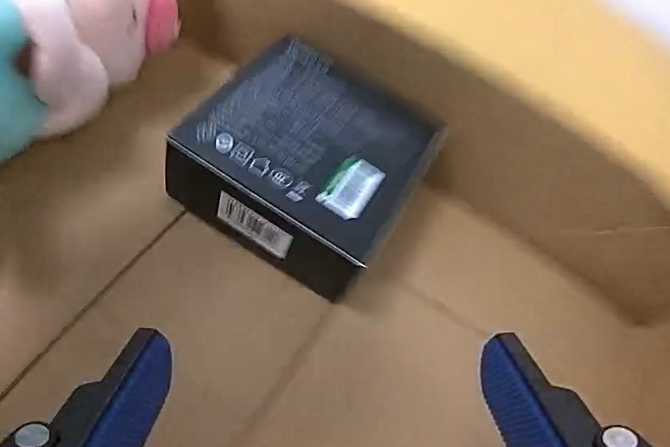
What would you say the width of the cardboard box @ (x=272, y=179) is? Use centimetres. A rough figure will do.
9

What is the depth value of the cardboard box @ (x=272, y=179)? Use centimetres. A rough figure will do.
19

